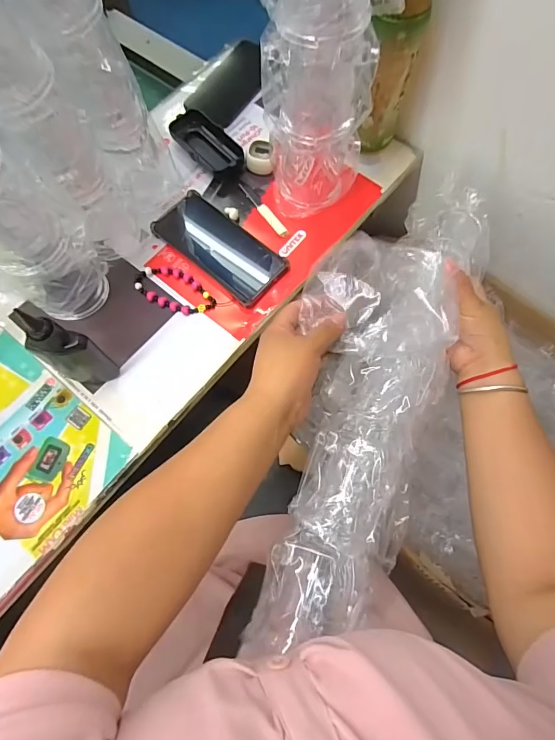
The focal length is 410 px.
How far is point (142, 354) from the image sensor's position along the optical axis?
465mm

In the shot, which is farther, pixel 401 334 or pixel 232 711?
pixel 401 334

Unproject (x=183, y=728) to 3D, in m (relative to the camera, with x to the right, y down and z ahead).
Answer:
(-0.049, 0.186, 0.213)

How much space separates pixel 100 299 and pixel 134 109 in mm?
208

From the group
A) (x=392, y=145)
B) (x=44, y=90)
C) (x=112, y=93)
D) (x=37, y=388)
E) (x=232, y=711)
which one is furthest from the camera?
(x=392, y=145)

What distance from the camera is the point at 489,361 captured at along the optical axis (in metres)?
0.411

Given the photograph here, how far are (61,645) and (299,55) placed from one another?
1.589 feet

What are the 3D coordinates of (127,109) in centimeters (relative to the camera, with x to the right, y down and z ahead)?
(-15.6, -27.0, 42.6)

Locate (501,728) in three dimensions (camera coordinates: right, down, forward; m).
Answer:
(0.117, 0.187, 0.215)

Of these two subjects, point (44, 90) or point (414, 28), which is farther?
point (414, 28)

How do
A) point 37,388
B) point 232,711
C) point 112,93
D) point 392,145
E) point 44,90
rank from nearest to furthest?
point 232,711
point 44,90
point 112,93
point 37,388
point 392,145

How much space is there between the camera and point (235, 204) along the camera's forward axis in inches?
21.06

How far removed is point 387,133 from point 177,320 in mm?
366

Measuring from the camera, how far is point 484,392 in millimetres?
406

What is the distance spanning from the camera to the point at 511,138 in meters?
0.481

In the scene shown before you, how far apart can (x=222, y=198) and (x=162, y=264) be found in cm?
12.5

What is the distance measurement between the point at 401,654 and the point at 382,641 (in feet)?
0.047

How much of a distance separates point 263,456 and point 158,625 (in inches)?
5.19

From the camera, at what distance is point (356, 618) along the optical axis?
12.52 inches

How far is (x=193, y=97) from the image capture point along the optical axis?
0.586m

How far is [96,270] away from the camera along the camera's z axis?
465 millimetres

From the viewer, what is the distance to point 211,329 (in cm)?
47.2

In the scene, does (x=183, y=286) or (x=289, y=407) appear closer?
(x=289, y=407)
